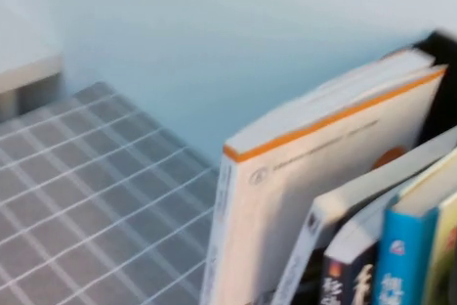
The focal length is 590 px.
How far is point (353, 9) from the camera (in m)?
0.522
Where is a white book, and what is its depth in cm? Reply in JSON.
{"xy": [337, 205], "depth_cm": 32.2}
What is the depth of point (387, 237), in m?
0.290
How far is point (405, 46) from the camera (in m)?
0.501
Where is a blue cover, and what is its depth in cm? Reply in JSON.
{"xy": [406, 240], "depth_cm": 28.6}
